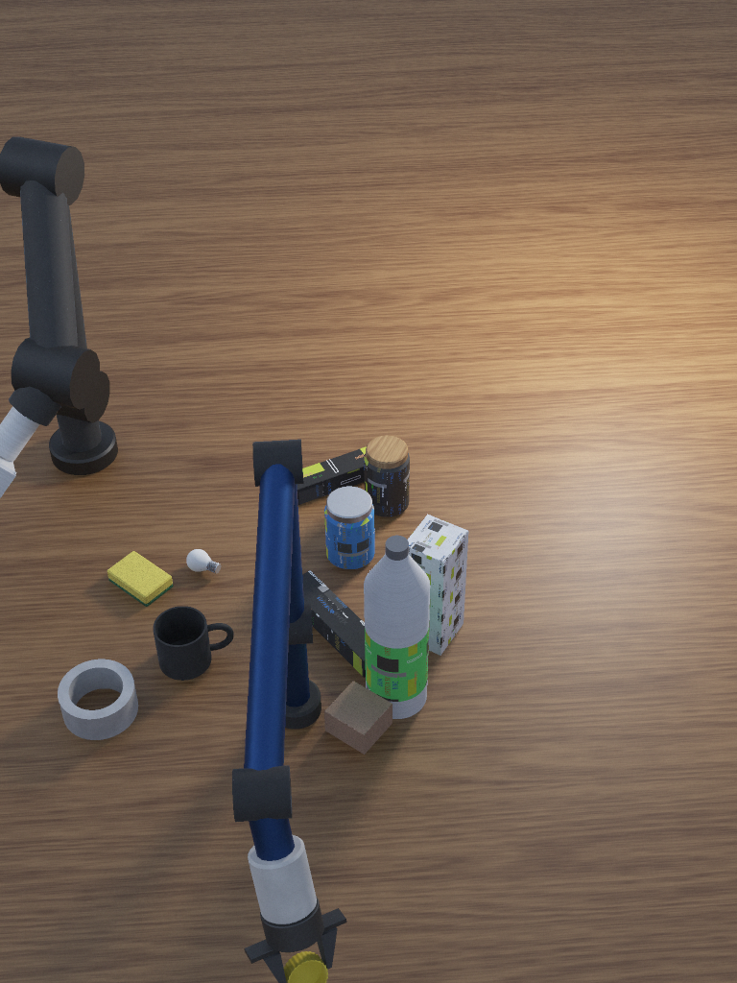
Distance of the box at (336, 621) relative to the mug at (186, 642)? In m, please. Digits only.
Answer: 0.23
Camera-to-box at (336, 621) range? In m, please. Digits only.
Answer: 2.02
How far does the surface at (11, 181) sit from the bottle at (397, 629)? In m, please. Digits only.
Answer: 0.86
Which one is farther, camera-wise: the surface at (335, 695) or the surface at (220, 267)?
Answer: surface at (220, 267)
